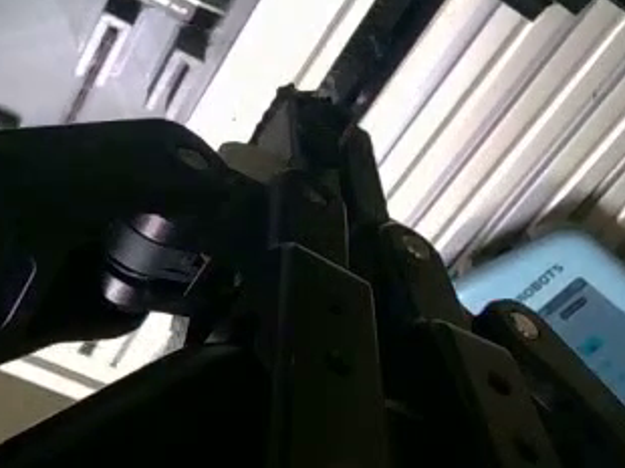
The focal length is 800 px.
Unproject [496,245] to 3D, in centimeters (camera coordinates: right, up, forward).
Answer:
(10.5, -0.6, 46.0)

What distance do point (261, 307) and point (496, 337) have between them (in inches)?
1.54

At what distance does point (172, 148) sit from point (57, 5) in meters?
0.290

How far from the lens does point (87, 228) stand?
9.1cm

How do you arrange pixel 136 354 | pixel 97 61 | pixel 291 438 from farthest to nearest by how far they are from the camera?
pixel 136 354 → pixel 97 61 → pixel 291 438

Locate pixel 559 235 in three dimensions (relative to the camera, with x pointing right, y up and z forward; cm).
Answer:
(13.1, 0.0, 42.8)

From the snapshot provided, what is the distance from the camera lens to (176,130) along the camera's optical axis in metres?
0.113

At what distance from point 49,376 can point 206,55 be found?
23.8cm

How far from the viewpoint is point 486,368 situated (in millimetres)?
94

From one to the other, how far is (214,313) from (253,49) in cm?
29.7

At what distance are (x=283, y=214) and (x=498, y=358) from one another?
0.036 metres

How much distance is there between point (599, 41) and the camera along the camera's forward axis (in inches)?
15.61

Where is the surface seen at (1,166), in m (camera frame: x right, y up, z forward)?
(-0.035, 0.008, 0.089)

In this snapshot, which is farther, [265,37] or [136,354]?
[136,354]

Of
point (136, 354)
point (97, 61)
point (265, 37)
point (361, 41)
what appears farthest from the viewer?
point (136, 354)

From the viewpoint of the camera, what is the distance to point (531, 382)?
0.360ft

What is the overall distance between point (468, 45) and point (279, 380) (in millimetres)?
343

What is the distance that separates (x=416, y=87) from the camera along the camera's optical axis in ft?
1.325

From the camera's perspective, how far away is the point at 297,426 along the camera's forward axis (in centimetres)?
7.2

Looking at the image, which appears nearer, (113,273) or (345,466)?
(345,466)

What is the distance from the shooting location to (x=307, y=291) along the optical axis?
0.093 meters

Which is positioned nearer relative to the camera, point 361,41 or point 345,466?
point 345,466

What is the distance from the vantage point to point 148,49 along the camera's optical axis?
378 millimetres
